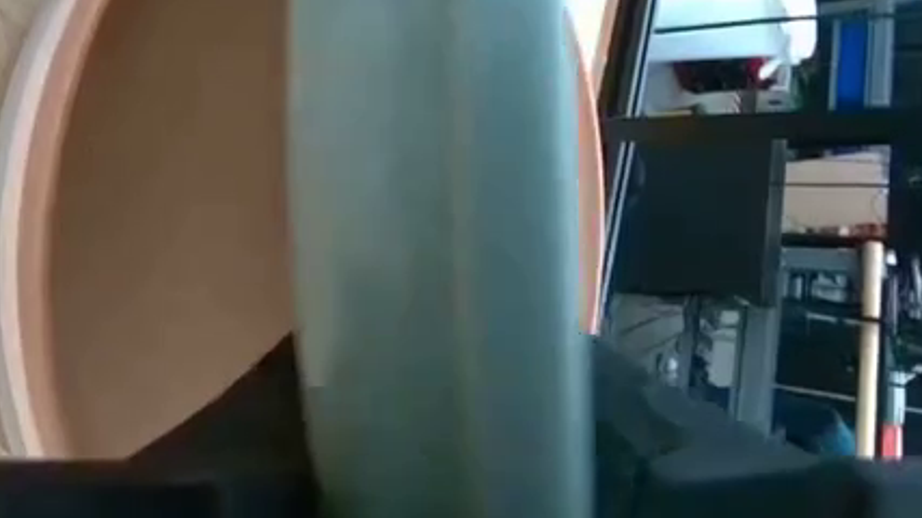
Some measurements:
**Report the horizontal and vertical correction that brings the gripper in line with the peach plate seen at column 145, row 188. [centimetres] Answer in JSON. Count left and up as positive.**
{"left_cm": 5.6, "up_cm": 0.6}

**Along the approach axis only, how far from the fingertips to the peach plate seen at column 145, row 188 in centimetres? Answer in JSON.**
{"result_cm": 3.7}

